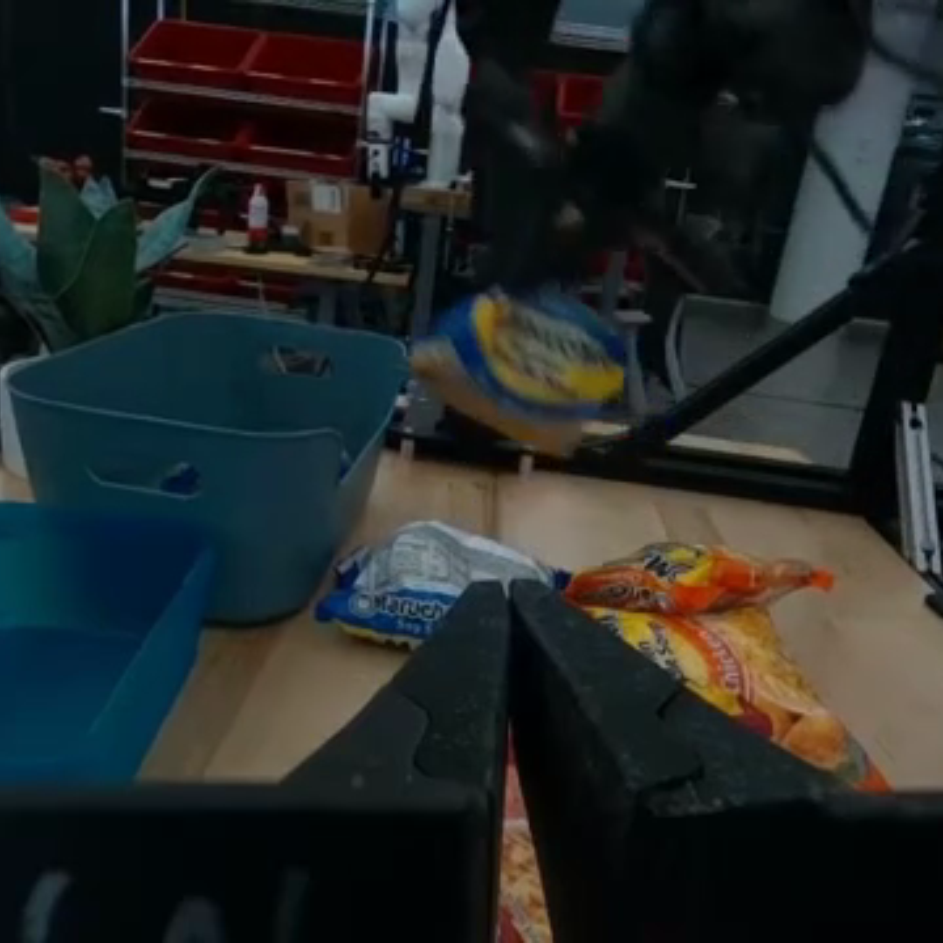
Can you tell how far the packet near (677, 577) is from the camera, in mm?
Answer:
476 millimeters
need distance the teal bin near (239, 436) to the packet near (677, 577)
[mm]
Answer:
251 millimeters
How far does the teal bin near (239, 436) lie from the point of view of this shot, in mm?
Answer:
412 millimeters
